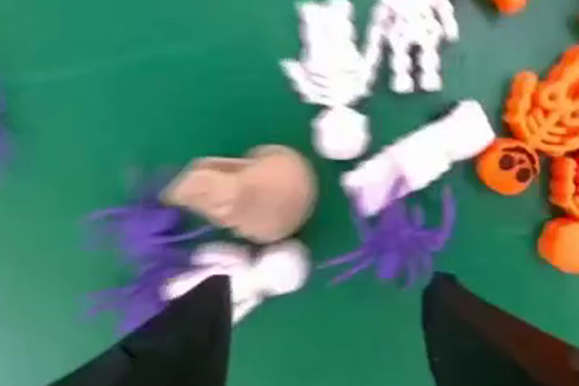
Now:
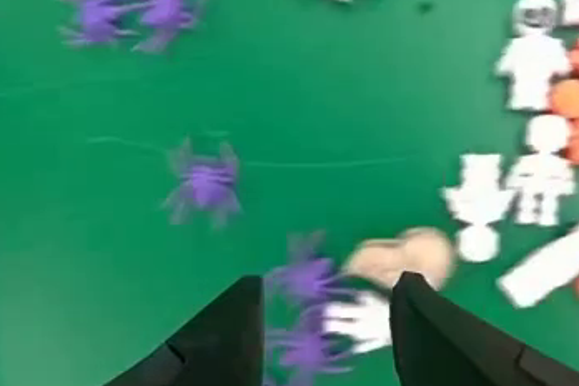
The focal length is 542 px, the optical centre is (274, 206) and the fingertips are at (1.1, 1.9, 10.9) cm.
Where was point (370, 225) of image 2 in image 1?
[198, 139]
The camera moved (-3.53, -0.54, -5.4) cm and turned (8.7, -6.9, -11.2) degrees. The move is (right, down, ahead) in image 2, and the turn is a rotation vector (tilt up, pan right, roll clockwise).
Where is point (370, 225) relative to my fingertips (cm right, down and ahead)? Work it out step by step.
Match in image 1: (198, 139)
Lens distortion: small
Corrected for the turn = (198, 139) rotated by (-8.7, 6.9, 11.2) degrees = (270, 215)
Shift in x = 270 - 370 = -100 px
Pixels from centre = 270 - 274 = -4 px
Depth = (focal length · move right - pixels from centre · move ahead) / shift = (542 · (-3.53) - (-4) · (-5.4)) / (-100) = (-1913.26 - 21.6) / (-100) = -1934.86 / (-100) = 19.3 cm
Right of the camera = (x - centre x) · depth / focal length = (370 - 274) · 19.3 / 542 = 3.4 cm
Down from the camera = (y - centre y) · depth / focal length = (225 - 206) · 19.3 / 542 = 0.7 cm
Offset = (right, down, depth) - fingertips = (3.4, 0.7, 19.3) - (1.1, 1.9, 10.9) = (2.3, -1.2, 8.4) cm
Between the fingers? no
